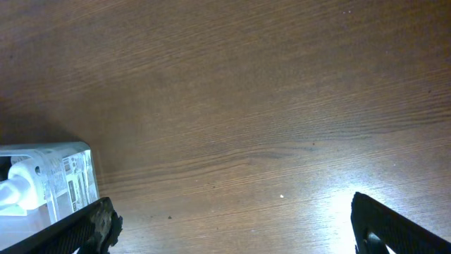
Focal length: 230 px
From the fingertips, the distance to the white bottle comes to 0.299 m.
